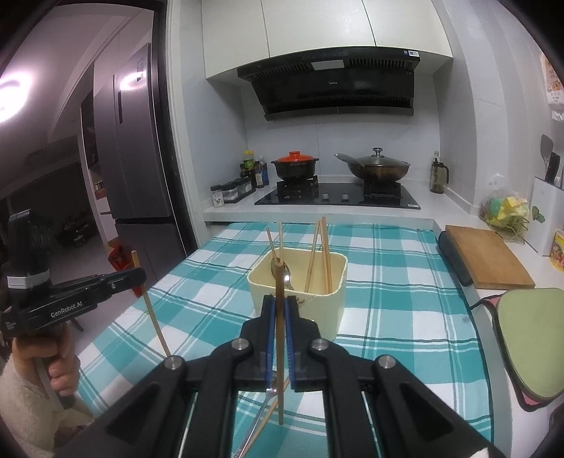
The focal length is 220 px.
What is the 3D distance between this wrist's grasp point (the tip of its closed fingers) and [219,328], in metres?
0.346

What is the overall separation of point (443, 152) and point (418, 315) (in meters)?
1.045

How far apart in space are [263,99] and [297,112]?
0.689 feet

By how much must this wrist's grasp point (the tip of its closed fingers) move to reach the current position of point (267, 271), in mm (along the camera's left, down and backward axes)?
(22, 19, -297)

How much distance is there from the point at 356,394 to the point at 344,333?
1.167ft

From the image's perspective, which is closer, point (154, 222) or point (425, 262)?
point (425, 262)

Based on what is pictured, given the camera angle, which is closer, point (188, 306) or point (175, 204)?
point (188, 306)

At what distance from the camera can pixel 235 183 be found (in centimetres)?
109.2

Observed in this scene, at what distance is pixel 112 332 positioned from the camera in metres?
0.399

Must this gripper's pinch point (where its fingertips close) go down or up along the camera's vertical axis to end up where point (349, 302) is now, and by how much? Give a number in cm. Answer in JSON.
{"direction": "down", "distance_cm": 9.2}

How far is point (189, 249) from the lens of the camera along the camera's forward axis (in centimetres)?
107.1

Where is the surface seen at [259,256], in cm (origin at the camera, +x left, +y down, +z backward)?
(5.8, 3.9, -67.6)

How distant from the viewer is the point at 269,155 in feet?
4.421

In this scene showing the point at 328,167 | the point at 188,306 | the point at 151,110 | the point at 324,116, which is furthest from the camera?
the point at 328,167

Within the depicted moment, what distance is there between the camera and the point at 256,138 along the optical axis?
4.323 feet

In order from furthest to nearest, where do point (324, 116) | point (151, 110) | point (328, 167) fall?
point (328, 167) → point (324, 116) → point (151, 110)

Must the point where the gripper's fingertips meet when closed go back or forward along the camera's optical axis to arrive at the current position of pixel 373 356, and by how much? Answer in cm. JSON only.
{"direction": "forward", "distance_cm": 18.4}

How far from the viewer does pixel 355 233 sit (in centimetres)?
73.0

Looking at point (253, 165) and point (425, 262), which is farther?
point (253, 165)

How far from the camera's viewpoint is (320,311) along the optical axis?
32.0 cm

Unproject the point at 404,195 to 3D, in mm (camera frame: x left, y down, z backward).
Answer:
(-606, -236, -900)

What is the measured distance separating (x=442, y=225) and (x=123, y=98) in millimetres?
1693

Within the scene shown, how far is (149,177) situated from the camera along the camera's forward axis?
97.3cm

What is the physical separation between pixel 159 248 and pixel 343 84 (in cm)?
140.9

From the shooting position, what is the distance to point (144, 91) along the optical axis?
739 mm

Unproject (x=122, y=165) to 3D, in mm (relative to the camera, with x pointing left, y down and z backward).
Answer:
(971, -488, -1033)

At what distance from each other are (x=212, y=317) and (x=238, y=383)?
0.424 m
